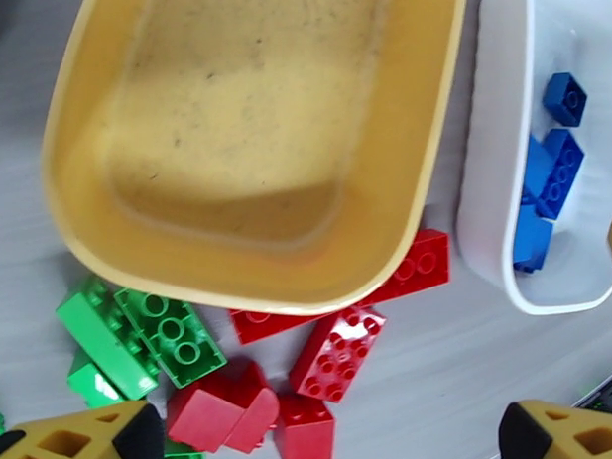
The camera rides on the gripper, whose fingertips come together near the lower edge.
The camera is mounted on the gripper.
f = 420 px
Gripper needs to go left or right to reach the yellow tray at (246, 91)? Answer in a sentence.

To bring the tool in line with the yellow tray, nudge it left.

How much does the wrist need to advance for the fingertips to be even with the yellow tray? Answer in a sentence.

Along the tool axis, the yellow tray sits beyond the tool tip by 16.3 centimeters.

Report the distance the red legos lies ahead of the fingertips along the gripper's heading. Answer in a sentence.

The along-axis distance from the fingertips to the red legos works out to 12.0 centimeters.

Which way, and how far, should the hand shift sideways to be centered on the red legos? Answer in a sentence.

To be in line with the red legos, the fingertips should slide 0.9 centimeters right.

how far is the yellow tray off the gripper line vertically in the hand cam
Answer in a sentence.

In the tool frame, the up-or-down offset from the tool line to the yellow tray is 5.4 centimeters up.

